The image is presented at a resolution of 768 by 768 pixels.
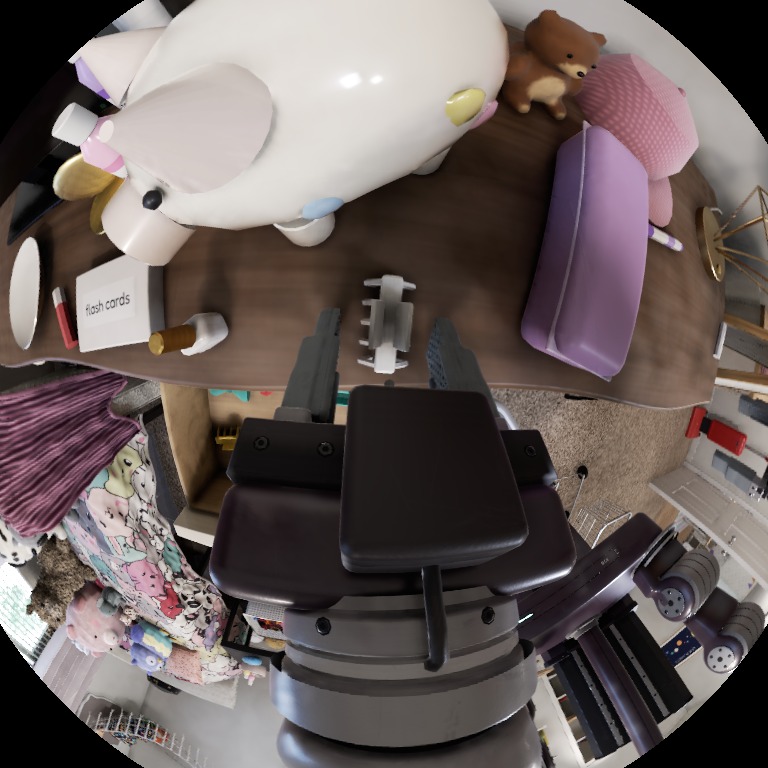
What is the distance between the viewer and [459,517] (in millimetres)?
38

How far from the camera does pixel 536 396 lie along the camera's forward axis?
1091 mm

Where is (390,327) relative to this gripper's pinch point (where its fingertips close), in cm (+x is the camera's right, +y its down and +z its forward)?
(0.3, -0.2, -0.6)

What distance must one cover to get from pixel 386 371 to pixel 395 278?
0.173 feet

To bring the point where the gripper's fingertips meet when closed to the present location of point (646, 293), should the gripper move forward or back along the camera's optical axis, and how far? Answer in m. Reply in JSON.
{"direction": "forward", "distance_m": 0.025}

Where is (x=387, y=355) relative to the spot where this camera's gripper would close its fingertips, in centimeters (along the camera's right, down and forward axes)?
(0.1, 1.4, -0.2)

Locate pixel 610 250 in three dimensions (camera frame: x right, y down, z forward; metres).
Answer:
(0.135, -0.080, 0.109)

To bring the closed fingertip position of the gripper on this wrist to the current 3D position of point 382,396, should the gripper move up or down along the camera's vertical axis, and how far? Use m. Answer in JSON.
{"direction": "down", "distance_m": 0.032}

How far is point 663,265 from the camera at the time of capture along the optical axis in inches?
6.81

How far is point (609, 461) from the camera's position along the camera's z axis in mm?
1277

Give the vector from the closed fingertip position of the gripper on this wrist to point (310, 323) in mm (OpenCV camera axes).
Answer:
(-49, -10, 14)

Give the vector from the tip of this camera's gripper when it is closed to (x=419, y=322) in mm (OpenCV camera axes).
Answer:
(22, -11, 20)

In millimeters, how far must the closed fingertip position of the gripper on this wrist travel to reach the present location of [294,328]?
62

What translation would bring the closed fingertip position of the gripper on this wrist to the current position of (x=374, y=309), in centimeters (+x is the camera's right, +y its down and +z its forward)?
(-0.6, -0.8, -2.0)

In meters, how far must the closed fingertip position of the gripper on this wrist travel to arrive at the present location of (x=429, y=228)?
0.079

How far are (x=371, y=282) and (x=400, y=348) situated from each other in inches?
1.71

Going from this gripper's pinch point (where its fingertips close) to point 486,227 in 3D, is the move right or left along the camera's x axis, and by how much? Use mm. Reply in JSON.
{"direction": "right", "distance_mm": 71}

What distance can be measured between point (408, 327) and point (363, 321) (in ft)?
0.109

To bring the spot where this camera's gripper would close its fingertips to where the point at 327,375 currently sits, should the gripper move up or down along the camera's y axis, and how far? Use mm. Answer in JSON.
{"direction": "down", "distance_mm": 26}

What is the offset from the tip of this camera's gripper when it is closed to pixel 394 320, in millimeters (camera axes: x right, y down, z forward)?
(5, -5, -7)
